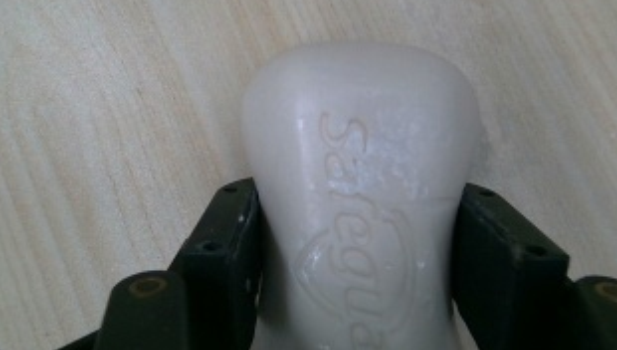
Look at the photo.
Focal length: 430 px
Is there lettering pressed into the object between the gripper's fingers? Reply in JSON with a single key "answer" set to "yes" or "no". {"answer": "yes"}
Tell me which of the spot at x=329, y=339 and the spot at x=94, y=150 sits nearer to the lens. spot at x=329, y=339
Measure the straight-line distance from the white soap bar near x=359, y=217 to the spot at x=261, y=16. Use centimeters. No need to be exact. 7
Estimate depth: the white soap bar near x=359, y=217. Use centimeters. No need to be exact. 7
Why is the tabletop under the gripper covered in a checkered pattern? The surface isn't checkered; it has a wood-grain pattern.
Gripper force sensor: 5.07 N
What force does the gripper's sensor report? The gripper's force sensor reports 5.07 N.
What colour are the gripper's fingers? The gripper's fingers are black.
